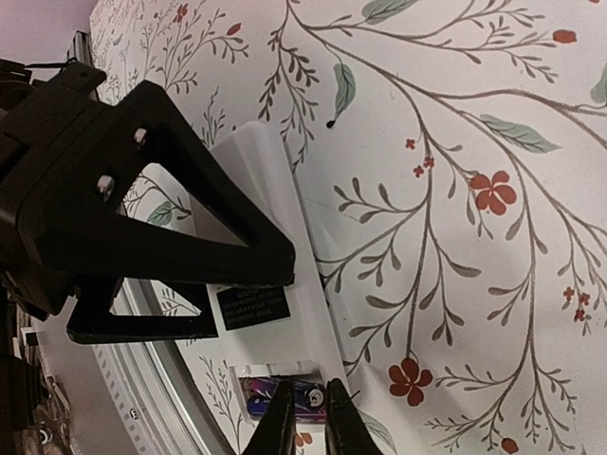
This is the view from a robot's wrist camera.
[request] the depth at pixel (x=212, y=321) in millimetres? Return JSON.
[reply] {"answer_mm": 140}
[request] Quick one: how much further out is pixel (x=250, y=56) than pixel (x=86, y=157) in millimetres? Return JSON.
[reply] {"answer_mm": 89}
[request] depth of pixel (x=137, y=30)
Measure in millimetres. Return JSON.
[reply] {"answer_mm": 246}
[request] I'm trying to tell which is farther from the camera, pixel (x=426, y=204) or pixel (x=277, y=40). Return JSON.
[reply] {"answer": "pixel (x=277, y=40)"}
[request] How far does pixel (x=333, y=97) lie from the point of view of this shot in millimetres? Return JSON.
[reply] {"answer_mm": 128}
